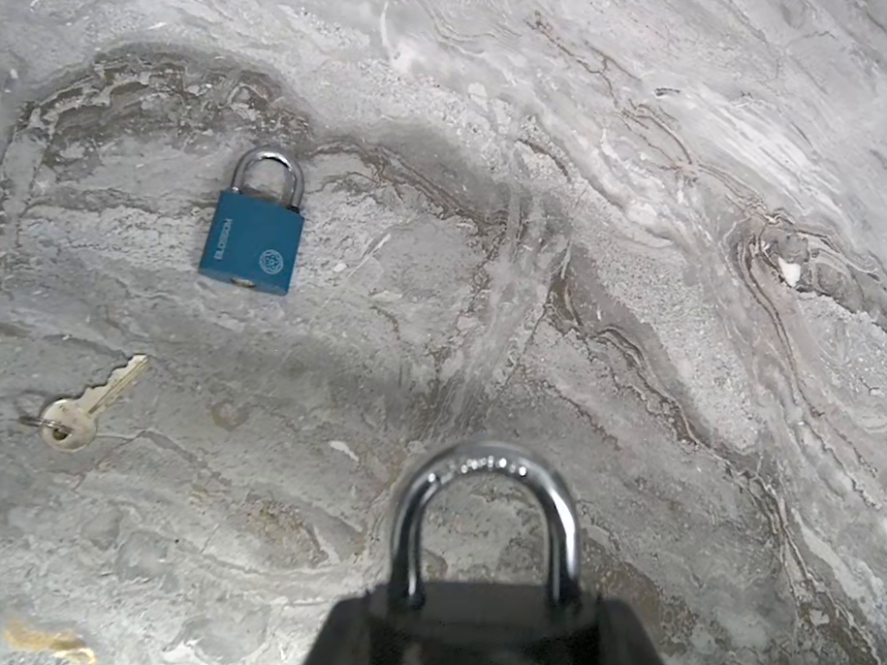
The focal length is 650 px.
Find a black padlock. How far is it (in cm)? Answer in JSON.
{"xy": [481, 653], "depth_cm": 7.6}
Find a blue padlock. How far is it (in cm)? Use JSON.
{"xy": [255, 229], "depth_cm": 28.2}
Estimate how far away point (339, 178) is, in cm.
32.1
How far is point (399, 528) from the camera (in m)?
0.09
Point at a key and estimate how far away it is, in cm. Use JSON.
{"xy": [68, 423], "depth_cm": 24.5}
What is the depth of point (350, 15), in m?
0.35
